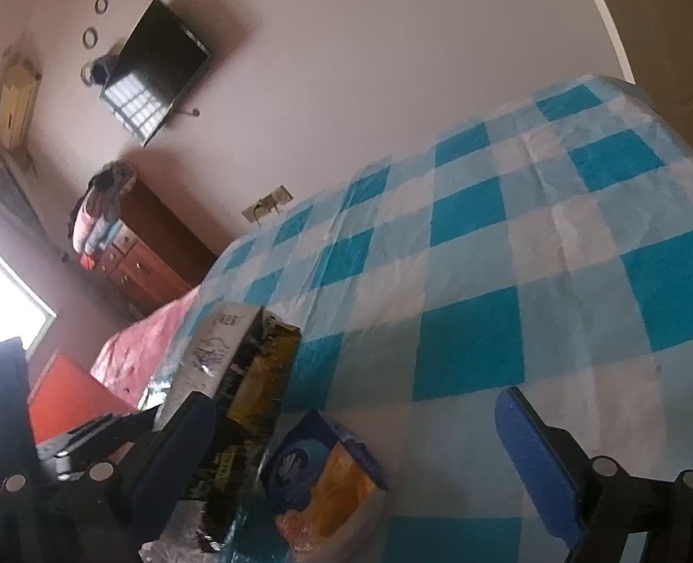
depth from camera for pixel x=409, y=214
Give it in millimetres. I'd say 283 mm.
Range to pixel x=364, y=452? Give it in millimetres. I'd say 148 mm.
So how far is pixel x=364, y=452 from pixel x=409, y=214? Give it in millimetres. 193 mm or so.
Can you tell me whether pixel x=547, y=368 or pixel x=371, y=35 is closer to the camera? Pixel x=547, y=368 is closer.
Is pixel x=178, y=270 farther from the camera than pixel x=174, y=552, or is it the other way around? pixel x=178, y=270
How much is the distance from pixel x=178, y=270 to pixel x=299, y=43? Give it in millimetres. That's roughly 1471 mm.
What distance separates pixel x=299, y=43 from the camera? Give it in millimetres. 1143 mm or so.
